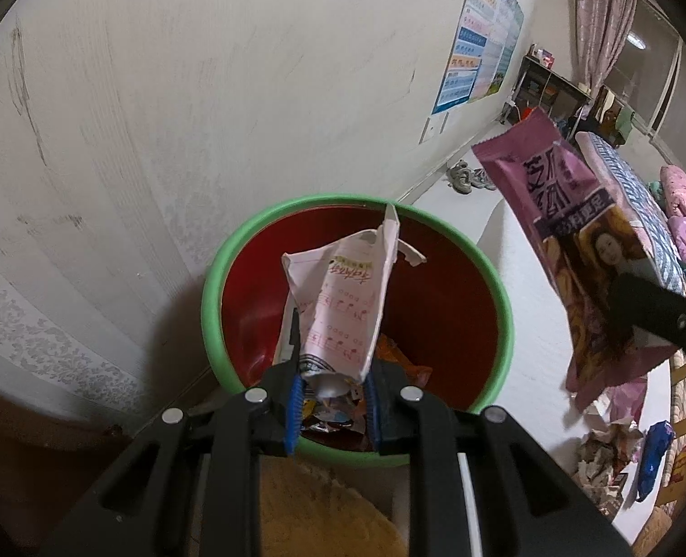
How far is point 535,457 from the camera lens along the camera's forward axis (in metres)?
0.044

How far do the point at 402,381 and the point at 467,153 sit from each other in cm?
160.7

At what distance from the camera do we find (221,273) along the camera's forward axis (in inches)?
7.38

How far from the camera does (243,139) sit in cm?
26.5

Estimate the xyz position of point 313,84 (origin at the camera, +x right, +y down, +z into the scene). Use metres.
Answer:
(-0.036, -0.241, 0.283)

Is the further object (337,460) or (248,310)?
(248,310)

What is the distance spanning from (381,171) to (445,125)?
0.408 meters

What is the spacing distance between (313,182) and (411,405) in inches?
16.33

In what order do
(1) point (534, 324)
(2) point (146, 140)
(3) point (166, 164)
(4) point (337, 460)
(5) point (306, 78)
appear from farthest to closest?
1. (5) point (306, 78)
2. (1) point (534, 324)
3. (3) point (166, 164)
4. (2) point (146, 140)
5. (4) point (337, 460)

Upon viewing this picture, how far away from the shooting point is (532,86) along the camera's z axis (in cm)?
161.7

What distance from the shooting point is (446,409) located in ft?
0.226

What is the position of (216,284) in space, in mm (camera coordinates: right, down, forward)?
(-88, 5, 181)

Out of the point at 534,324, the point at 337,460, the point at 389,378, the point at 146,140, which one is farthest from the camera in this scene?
the point at 534,324

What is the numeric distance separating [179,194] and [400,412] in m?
0.279

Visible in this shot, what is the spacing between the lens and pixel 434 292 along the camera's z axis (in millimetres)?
290

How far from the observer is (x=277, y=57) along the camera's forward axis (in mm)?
216

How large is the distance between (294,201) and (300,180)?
0.175 meters

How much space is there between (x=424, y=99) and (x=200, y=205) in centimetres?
57.5

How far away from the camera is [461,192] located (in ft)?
3.642

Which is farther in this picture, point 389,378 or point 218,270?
point 218,270

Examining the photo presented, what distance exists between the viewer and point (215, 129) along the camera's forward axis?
8.89 inches

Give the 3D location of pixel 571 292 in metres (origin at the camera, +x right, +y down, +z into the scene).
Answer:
(0.110, 0.008, 0.100)
